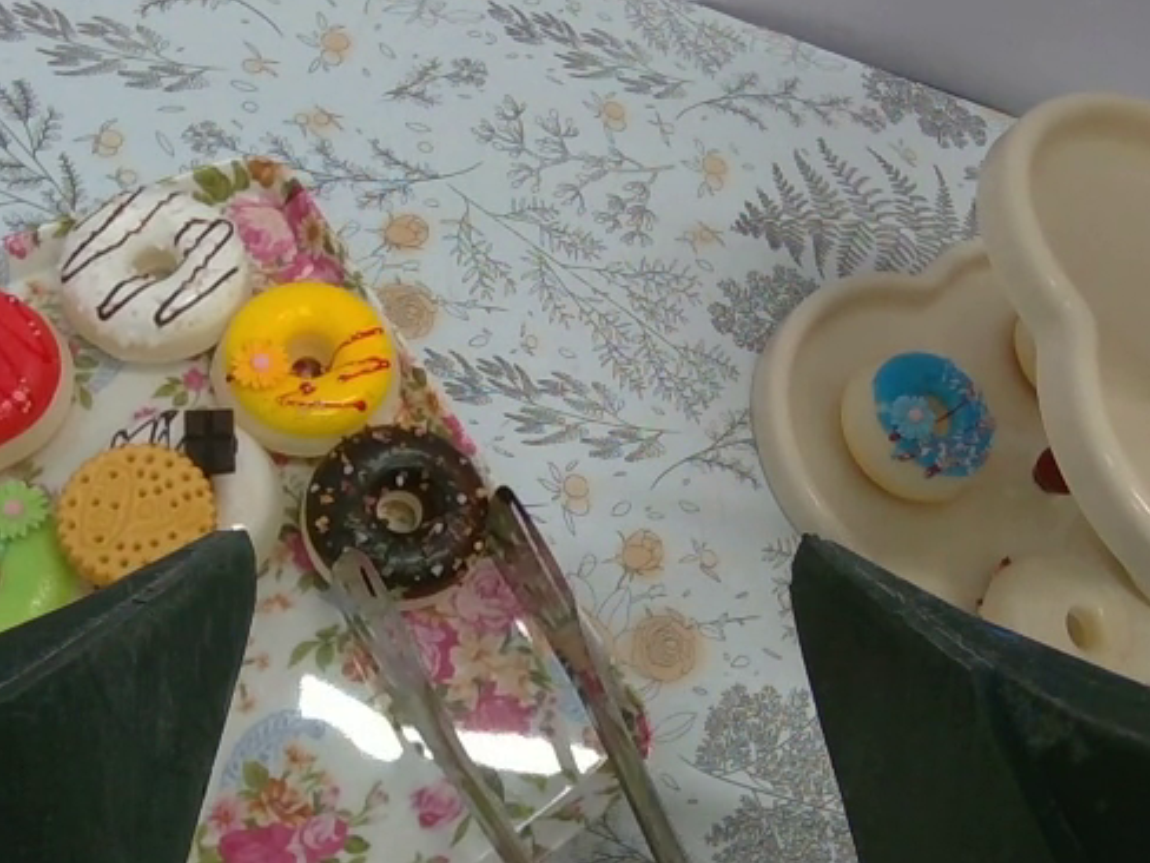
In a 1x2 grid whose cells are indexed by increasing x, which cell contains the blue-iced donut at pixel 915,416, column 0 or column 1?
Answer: Column 1
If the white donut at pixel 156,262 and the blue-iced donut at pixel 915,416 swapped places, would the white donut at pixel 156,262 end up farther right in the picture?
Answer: Yes
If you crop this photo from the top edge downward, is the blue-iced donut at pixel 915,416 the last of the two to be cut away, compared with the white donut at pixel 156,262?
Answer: Yes
